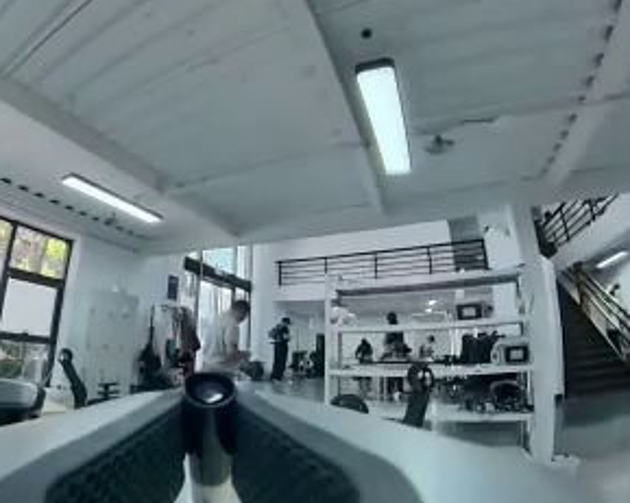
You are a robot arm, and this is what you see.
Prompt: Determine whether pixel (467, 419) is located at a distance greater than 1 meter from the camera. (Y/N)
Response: Y

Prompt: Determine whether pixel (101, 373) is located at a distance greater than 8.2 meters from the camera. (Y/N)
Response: N

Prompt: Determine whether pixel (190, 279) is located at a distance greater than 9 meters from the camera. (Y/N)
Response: N

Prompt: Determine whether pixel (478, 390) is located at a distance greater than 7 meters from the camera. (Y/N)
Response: N

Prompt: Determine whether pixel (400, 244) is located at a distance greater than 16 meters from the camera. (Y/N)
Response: N

